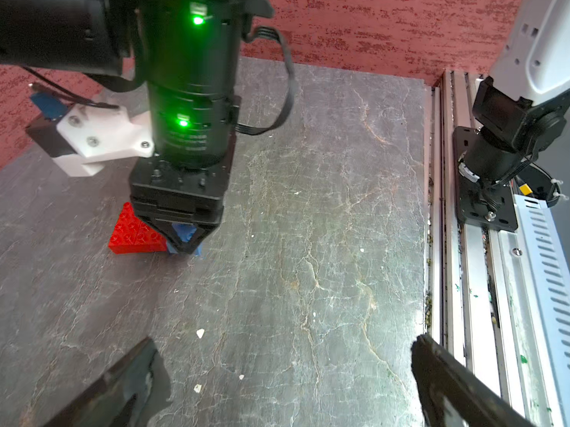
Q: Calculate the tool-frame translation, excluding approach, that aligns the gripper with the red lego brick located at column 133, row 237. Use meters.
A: left: 0.187m, down: 0.093m
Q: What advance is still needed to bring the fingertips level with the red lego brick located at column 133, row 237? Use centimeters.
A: 20.5cm
